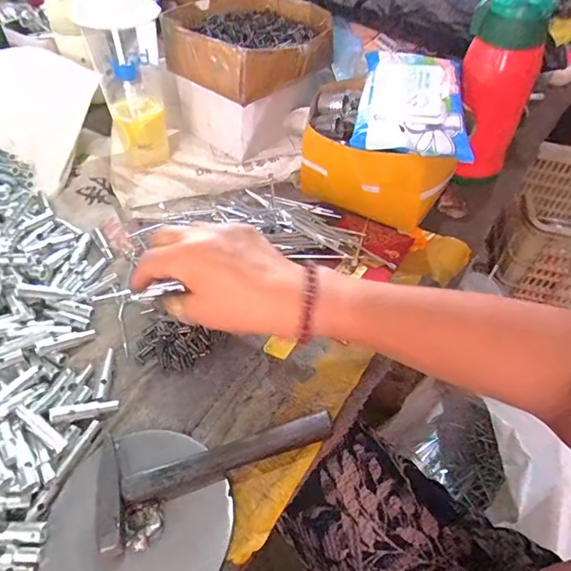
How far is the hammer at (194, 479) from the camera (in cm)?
33.0
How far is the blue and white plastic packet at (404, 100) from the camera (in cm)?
45.5
